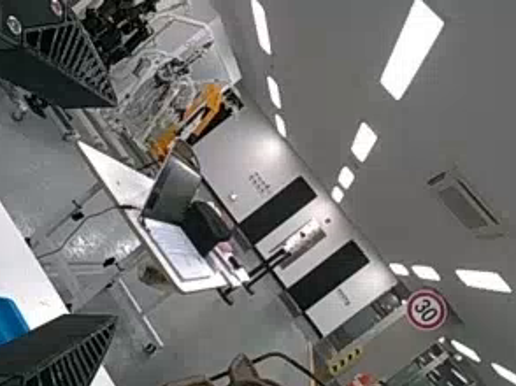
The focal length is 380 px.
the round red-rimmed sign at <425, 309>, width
0.474m.
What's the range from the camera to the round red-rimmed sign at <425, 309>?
4.528m.
